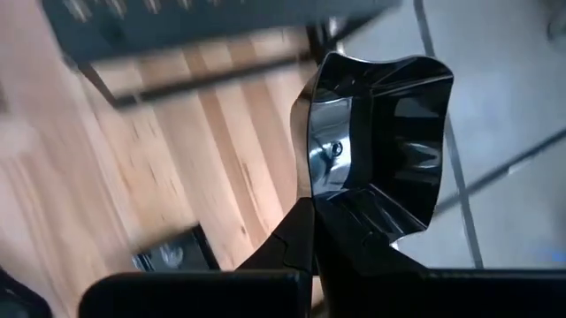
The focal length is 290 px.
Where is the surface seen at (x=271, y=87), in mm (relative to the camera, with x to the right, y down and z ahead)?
(-17, -76, 304)

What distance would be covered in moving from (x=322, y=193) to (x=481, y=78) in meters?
1.96

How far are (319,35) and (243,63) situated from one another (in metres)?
0.10

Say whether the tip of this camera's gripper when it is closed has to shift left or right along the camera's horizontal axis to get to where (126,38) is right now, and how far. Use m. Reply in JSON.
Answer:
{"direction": "left", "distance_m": 0.087}

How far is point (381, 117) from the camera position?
0.465 ft

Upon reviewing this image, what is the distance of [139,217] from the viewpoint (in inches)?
9.96

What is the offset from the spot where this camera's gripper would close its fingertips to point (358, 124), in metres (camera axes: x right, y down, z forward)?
(0.025, -0.035, 0.033)

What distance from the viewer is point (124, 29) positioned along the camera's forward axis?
13.6 centimetres

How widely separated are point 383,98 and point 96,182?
0.23 metres

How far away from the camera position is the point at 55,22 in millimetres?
125

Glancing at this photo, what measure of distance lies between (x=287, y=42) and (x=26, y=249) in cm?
29.7

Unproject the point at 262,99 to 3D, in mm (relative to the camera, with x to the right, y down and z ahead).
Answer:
(-27, -62, 300)

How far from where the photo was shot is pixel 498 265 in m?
1.73

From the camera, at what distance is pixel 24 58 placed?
21.9 centimetres

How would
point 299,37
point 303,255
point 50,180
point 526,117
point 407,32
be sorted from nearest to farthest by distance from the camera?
1. point 303,255
2. point 50,180
3. point 299,37
4. point 407,32
5. point 526,117

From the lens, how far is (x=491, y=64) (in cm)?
170.7

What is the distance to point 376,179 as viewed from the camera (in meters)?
0.15

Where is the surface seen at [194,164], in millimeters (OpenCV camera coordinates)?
(-89, 6, 272)

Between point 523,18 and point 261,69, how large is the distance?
2343 millimetres

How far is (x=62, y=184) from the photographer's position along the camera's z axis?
0.23m

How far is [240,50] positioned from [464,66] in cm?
173.0

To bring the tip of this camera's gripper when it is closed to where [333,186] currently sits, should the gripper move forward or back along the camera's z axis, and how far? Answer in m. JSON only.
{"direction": "forward", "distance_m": 0.031}

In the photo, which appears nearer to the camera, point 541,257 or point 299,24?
point 299,24

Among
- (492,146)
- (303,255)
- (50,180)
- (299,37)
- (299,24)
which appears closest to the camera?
(303,255)

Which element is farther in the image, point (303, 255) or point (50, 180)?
point (50, 180)

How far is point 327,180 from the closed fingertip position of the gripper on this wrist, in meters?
0.03

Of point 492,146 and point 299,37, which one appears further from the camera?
point 492,146
